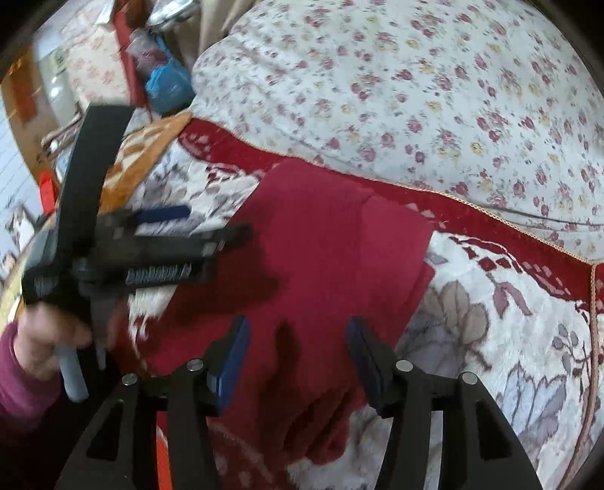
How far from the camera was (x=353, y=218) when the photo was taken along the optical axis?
195 millimetres

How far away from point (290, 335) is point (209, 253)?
7.3cm

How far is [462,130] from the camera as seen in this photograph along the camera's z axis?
28.1cm

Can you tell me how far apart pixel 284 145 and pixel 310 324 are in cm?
47.6

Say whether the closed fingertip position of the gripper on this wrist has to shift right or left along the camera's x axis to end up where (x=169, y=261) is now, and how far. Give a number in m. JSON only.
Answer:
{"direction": "left", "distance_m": 0.066}

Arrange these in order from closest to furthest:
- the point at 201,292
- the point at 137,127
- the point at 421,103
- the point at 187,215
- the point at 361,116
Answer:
the point at 201,292 → the point at 187,215 → the point at 421,103 → the point at 361,116 → the point at 137,127

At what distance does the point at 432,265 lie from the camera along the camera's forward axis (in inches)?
9.28

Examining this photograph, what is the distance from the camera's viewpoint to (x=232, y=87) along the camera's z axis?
528 mm

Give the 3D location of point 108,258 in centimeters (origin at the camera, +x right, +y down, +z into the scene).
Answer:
(-9.2, 0.0, 8.4)

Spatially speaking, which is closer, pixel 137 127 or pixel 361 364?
pixel 361 364

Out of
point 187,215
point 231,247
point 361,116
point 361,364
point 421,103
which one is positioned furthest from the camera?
point 361,116

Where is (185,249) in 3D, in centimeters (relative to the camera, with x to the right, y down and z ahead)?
(-5.9, -0.5, 11.3)

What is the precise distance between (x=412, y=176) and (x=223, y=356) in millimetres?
421

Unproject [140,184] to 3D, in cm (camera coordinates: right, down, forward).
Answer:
(-34.7, -16.5, 40.8)

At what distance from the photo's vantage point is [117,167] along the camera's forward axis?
403mm

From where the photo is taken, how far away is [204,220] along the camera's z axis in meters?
0.34

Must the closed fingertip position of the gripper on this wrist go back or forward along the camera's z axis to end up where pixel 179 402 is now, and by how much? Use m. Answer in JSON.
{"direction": "back", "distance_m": 0.074}

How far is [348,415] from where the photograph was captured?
12.7cm

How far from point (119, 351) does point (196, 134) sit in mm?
532

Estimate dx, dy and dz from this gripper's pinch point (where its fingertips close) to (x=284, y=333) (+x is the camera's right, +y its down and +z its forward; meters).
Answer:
(-0.010, 0.012, 0.017)

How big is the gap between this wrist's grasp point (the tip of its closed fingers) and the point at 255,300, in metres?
0.05

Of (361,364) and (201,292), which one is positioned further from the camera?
(201,292)

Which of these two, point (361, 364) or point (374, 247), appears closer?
point (361, 364)

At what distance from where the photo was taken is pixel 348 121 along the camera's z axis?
39.4 centimetres

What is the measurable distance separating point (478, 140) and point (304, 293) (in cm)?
39.8

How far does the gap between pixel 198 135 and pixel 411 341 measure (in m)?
0.62

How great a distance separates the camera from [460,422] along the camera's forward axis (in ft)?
0.15
